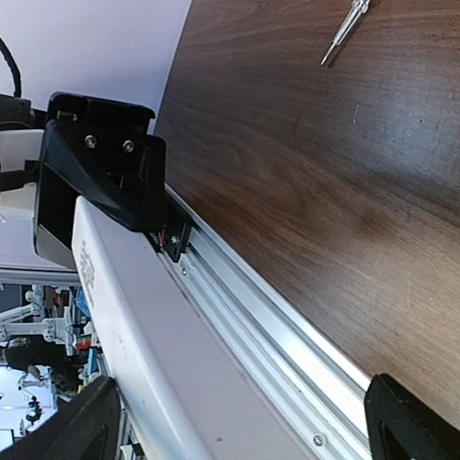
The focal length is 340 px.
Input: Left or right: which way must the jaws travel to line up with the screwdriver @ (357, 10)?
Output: right
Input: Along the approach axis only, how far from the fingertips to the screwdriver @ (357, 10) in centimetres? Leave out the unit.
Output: 22.0
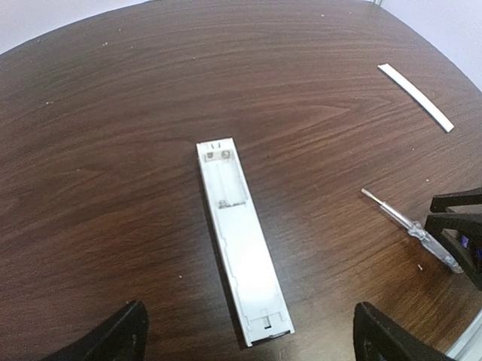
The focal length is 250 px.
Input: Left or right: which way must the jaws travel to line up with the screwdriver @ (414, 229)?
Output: right
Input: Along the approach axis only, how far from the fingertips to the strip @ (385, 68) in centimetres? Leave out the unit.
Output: 32.6
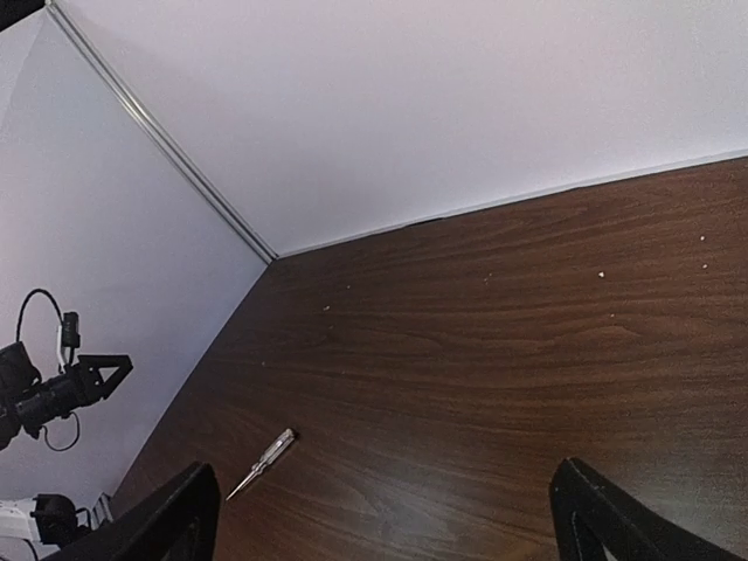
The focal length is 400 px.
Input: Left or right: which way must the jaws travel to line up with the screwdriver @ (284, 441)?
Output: left
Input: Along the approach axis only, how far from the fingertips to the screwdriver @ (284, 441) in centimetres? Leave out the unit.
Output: 26.2
